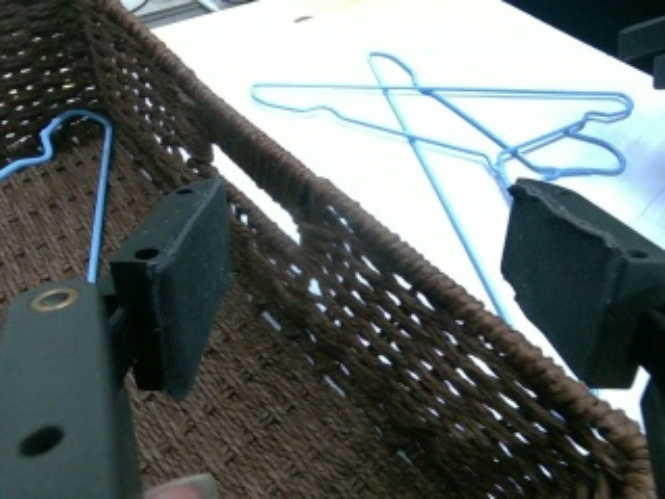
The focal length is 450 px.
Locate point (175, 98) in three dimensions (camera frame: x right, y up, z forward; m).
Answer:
(-0.084, 0.080, 0.241)

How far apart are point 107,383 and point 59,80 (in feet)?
1.072

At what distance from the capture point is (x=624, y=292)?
0.251 feet

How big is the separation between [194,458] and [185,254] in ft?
0.552

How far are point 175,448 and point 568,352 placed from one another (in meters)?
0.191

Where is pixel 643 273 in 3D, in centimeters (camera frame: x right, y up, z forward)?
(5.2, -0.4, 7.5)

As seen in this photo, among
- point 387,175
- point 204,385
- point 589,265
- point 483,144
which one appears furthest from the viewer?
point 483,144

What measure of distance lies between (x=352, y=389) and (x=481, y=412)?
88mm

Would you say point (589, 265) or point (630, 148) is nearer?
point (589, 265)

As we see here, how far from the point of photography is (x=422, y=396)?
0.187 m

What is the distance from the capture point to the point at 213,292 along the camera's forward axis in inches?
3.96

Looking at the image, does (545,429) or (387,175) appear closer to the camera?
(545,429)

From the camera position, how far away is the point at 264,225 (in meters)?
0.235

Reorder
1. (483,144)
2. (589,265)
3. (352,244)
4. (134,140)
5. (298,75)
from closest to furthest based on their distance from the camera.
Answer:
(589,265)
(352,244)
(134,140)
(483,144)
(298,75)

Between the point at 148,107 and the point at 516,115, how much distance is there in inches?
13.31

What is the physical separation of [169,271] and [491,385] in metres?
0.124

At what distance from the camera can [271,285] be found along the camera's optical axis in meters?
0.247

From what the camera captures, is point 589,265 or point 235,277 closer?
point 589,265

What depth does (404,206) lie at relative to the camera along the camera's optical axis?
342mm

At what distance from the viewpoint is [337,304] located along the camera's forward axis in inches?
8.24

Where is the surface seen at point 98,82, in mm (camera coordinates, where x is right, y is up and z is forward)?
(-164, 117, 317)

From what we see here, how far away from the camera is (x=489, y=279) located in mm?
309

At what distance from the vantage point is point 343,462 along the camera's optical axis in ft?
0.722
